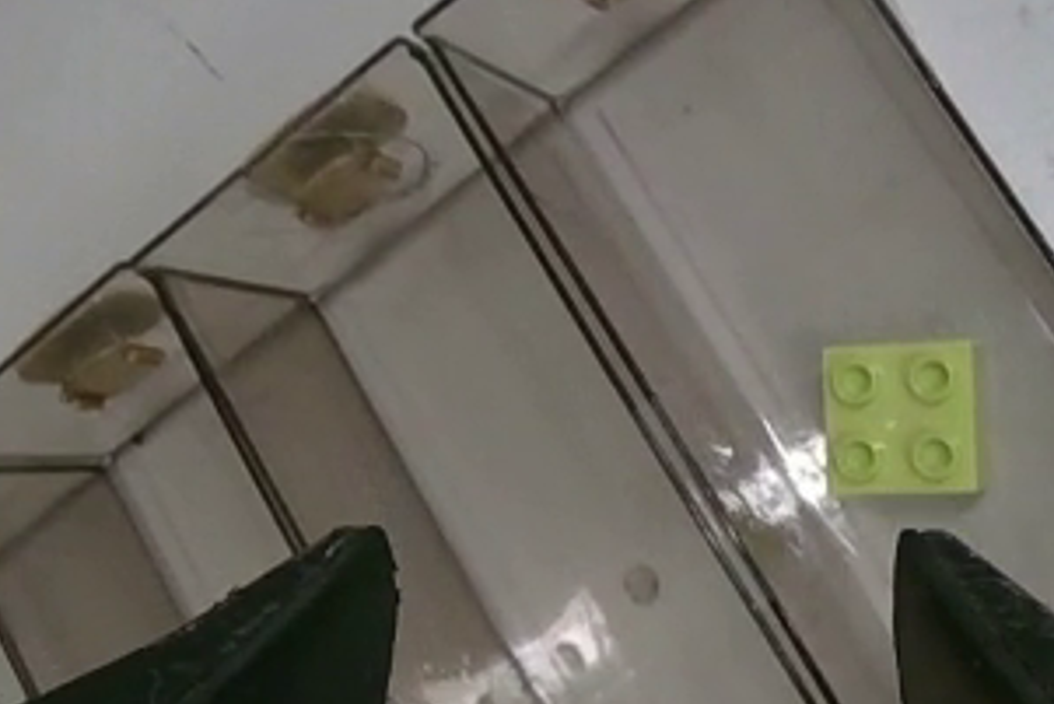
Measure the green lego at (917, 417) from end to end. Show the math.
Actual span ≈ 3.0 cm
Endpoints: (828, 421), (975, 415)
Apparent span = √((975 − 828)² + (421 − 415)²) = 147 px
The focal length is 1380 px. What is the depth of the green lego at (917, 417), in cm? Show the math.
Depth = focal length × actual span ÷ apparent span = 1380 × 3.0 ÷ 147 = 28.2 cm
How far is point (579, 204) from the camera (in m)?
0.329
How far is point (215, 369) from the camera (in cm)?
29.9
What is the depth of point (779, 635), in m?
0.312
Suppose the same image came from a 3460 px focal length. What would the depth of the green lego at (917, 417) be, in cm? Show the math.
Depth = focal length × actual span ÷ apparent span = 3460 × 3.0 ÷ 147 = 70.6 cm
